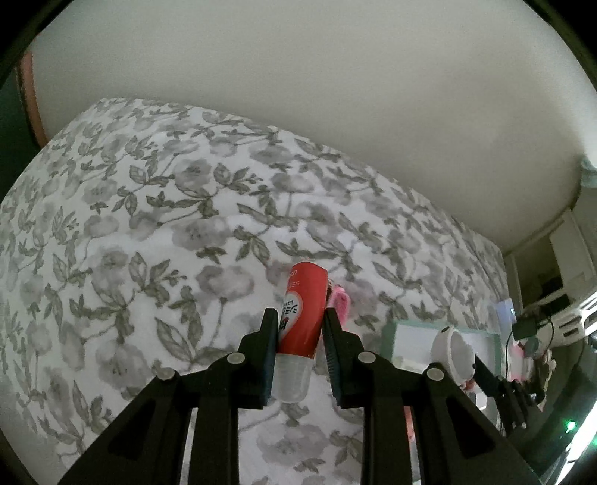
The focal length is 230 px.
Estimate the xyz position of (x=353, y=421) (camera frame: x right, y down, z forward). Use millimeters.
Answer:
(67, 198, 218)

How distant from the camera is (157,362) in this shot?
0.195 meters

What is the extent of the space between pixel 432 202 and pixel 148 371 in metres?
0.592

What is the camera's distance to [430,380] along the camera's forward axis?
0.201ft

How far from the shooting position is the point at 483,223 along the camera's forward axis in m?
0.486

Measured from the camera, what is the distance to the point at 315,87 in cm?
35.6

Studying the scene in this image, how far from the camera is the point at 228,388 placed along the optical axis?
2.53 inches

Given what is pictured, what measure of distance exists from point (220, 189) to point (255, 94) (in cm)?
25.1

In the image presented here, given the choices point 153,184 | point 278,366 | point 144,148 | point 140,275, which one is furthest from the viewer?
point 144,148

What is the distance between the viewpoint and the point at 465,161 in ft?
1.246

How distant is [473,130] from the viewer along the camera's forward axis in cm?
31.8

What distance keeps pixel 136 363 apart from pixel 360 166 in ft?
1.602

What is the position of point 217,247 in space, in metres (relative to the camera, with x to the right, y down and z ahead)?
(-0.099, -0.011, 0.274)

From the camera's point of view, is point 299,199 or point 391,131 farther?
point 391,131

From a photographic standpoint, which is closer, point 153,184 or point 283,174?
point 153,184

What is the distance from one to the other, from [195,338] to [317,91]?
0.459m

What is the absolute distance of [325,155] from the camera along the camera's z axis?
1.350ft

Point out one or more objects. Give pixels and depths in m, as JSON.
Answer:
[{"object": "red tube", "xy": [303, 309], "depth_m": 0.113}, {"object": "floral bedspread", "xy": [149, 231], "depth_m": 0.254}]
